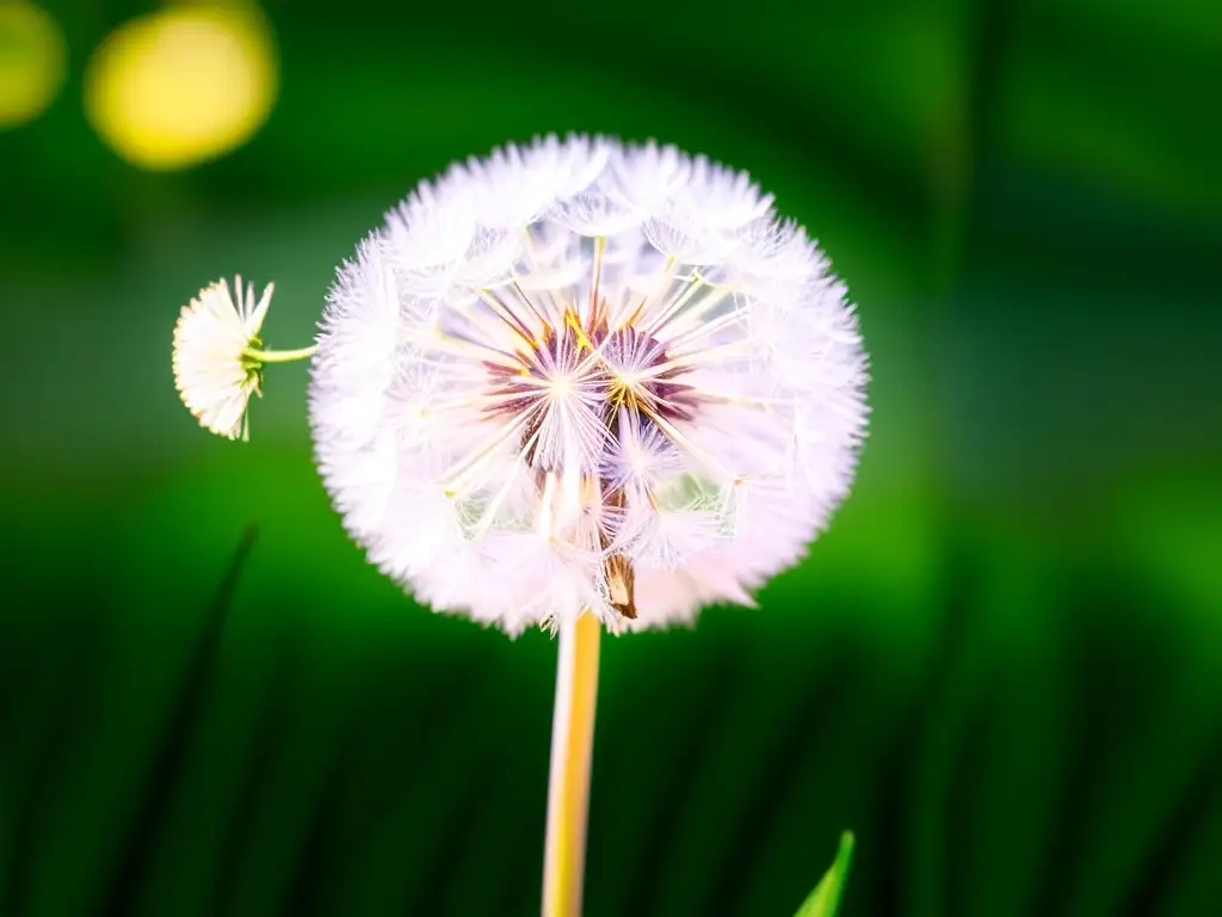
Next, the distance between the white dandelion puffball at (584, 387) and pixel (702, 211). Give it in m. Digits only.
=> 0.018
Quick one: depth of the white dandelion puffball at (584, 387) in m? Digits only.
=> 0.128
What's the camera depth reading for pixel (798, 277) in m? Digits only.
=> 0.133
